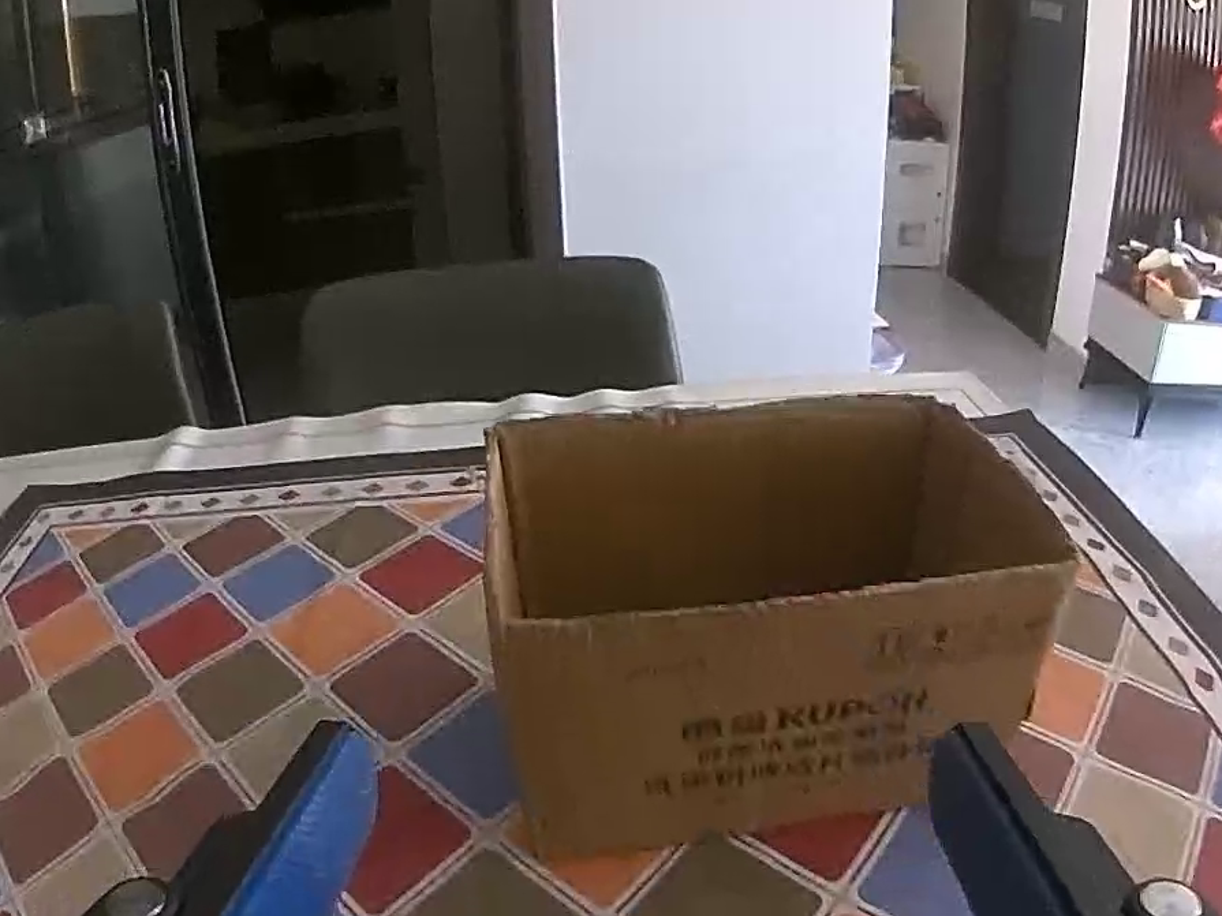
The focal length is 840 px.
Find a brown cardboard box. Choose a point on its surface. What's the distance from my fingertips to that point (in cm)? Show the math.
Where the fingertips would meet: pixel (650, 728), depth ≈ 13.1 cm
Brown cardboard box: pixel (740, 619), depth ≈ 28.4 cm
Forward = object depth − fingertip depth = 28.4 − 13.1 = 15.3 cm
Right of the fingertips ≈ 3.1 cm
Down from the fingertips ≈ 0.3 cm
Distance = √(forward² + right² + down²) = √(15.3² + 3.1² + 0.3²) = 15.6 cm
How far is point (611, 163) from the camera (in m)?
1.36
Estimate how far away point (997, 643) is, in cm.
31.4
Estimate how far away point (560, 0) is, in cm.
119.9
